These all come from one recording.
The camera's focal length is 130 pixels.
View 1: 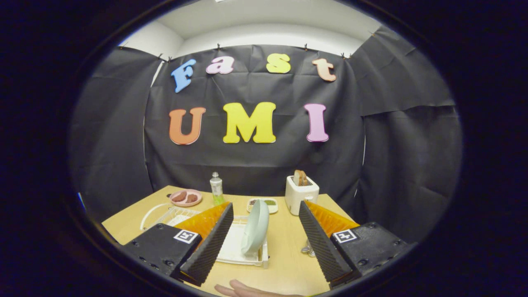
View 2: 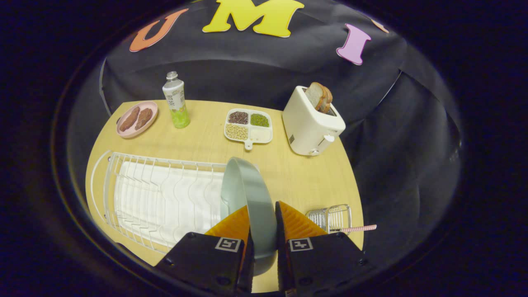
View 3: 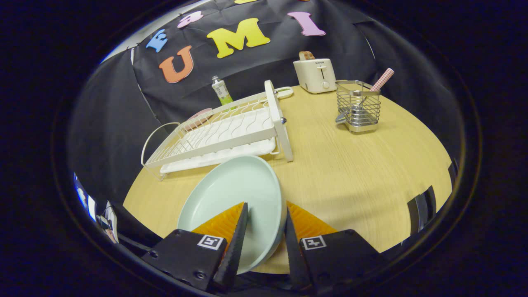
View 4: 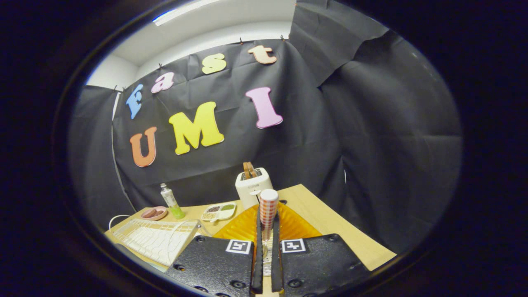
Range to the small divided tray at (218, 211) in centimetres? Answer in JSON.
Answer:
{"estimate_cm": 50.2}
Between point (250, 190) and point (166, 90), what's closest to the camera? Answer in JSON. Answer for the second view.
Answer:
{"estimate": "point (250, 190)"}
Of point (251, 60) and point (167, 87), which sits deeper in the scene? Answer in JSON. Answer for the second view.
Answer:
{"estimate": "point (251, 60)"}
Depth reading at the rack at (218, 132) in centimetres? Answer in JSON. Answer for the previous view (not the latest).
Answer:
{"estimate_cm": 39.5}
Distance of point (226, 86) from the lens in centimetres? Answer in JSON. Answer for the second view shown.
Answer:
{"estimate_cm": 49.1}
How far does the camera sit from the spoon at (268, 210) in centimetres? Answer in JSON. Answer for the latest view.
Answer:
{"estimate_cm": 9.1}
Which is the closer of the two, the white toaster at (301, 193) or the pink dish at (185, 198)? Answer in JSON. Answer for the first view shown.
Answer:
{"estimate": "white toaster"}
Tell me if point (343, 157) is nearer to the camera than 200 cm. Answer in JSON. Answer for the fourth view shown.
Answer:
{"estimate": true}
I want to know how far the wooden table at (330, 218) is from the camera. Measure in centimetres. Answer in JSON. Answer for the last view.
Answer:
{"estimate_cm": 31.1}
